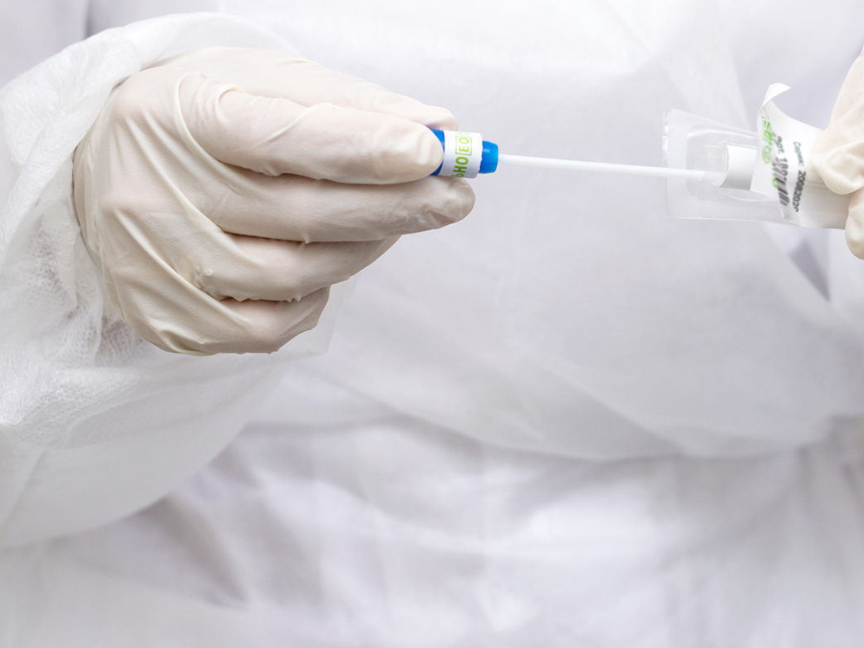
the latex glove at (252, 194) broader than 19 centimeters
no

How far away from the viewer does the latex glove at (252, 194) sit in cm? Digits only.
50.1

If I'm looking through this camera, how far away is the white swab shaft in cm? Digits only.
51.3

